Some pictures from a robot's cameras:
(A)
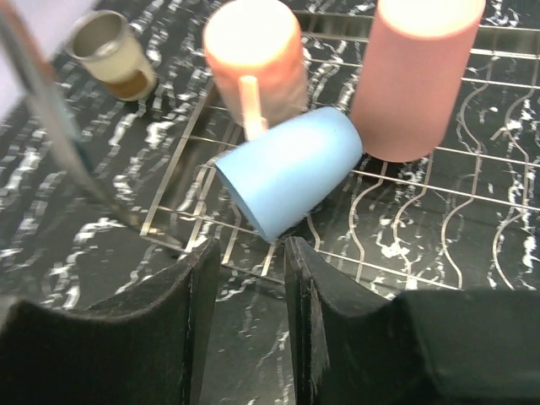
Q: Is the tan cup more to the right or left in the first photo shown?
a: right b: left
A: b: left
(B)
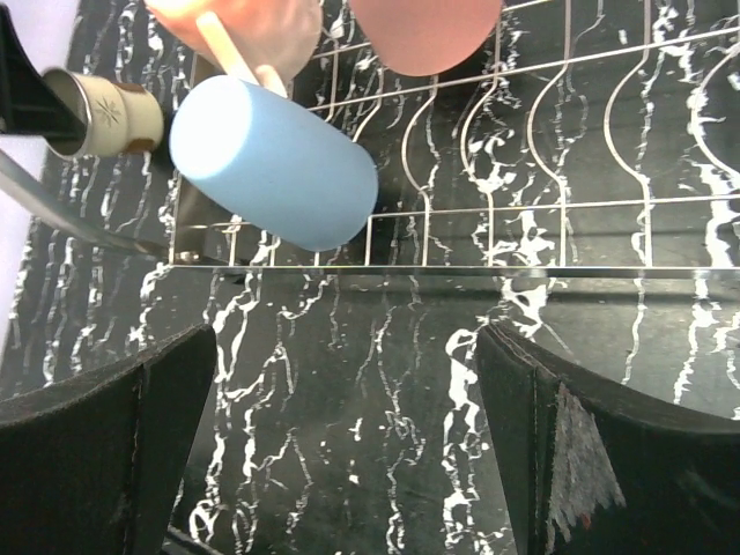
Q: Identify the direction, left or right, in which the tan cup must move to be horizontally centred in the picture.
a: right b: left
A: a: right
